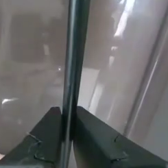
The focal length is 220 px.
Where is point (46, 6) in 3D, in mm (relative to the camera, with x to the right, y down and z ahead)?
(-24, -50, 139)

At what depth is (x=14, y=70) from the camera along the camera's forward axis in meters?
0.153

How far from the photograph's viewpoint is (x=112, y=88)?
161mm

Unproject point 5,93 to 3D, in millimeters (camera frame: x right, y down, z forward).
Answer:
(-59, 7, 159)

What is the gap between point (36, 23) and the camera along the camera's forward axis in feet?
0.466

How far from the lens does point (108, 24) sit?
14.4cm

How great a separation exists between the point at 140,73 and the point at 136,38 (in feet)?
0.078

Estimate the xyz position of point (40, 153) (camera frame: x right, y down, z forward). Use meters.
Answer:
(-0.012, 0.020, 0.061)

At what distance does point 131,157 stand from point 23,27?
11.1 centimetres

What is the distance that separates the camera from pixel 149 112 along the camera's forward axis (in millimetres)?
167

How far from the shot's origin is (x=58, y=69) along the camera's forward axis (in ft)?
0.506

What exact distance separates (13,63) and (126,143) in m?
0.106

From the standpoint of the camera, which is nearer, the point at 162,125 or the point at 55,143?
the point at 55,143

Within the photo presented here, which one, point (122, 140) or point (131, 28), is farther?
point (131, 28)

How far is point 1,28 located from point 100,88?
8.0cm

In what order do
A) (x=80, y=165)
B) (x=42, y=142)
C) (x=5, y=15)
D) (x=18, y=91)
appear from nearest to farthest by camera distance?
1. (x=42, y=142)
2. (x=80, y=165)
3. (x=5, y=15)
4. (x=18, y=91)

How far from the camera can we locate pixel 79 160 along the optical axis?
9.1 cm

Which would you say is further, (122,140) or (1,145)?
(1,145)

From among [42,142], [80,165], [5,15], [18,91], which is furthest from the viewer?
[18,91]

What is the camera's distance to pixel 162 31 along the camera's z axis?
0.148 meters

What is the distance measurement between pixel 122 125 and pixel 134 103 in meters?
0.019

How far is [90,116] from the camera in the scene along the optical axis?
9.5cm
